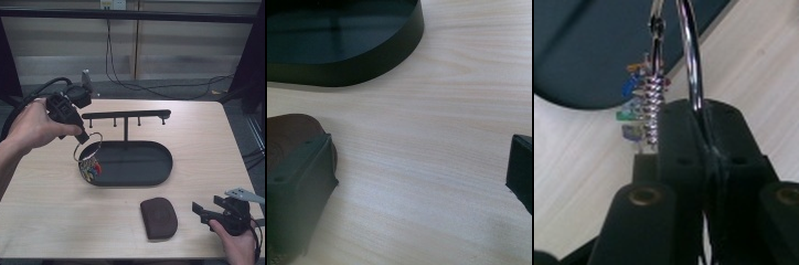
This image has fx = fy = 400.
Between pixel 763,137 and pixel 730,210, the nearer to the camera turns out to be pixel 730,210.
The image puts pixel 555,137 at a depth of thirty-three centimetres.
From the viewpoint of this photo, pixel 741,33 is thirty-three centimetres away.
The camera is separated from pixel 675,70 by thirty-three centimetres.
The distance between the lens and pixel 584,41 is thirty-two centimetres.
The camera sees pixel 730,79 at a depth of thirty-four centimetres.
